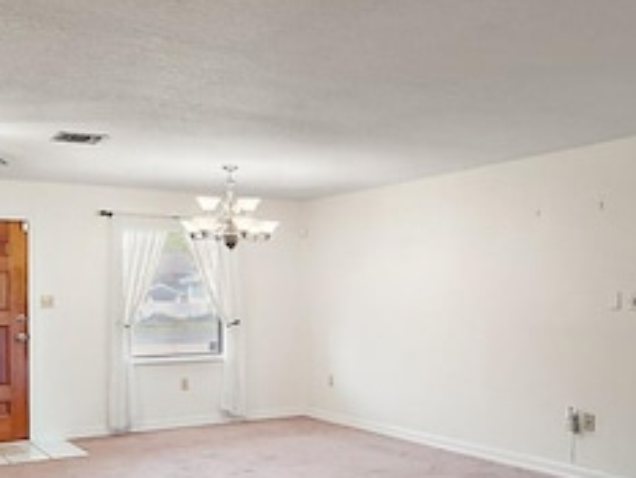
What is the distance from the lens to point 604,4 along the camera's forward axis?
3.04 metres

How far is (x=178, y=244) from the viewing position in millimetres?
9010

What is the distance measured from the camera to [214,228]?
7145mm

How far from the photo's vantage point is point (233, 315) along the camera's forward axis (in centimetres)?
907

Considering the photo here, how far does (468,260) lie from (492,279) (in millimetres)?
370

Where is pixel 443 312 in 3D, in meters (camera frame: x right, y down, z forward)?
(1.17, 0.69, 7.38)

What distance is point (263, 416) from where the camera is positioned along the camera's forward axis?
30.3ft

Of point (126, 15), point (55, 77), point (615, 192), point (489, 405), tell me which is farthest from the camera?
point (489, 405)

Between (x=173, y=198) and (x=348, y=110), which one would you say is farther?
(x=173, y=198)

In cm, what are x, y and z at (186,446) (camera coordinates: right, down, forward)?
(-118, 195, 767)

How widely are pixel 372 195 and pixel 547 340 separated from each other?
285 cm

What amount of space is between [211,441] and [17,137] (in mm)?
3437

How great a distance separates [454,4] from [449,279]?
445 cm

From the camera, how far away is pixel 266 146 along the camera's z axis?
240 inches

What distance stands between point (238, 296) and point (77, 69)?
5.15 metres

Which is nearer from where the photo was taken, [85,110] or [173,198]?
[85,110]

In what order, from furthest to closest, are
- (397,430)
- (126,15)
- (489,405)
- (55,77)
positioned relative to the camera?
1. (397,430)
2. (489,405)
3. (55,77)
4. (126,15)

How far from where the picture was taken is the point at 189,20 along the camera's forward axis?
3.40 meters

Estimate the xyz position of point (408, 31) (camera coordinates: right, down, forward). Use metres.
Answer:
(0.39, -0.84, 3.43)

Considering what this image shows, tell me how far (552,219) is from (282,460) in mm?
3004

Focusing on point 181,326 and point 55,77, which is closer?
point 55,77

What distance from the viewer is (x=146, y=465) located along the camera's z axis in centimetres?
683

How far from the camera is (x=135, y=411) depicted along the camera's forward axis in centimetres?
858
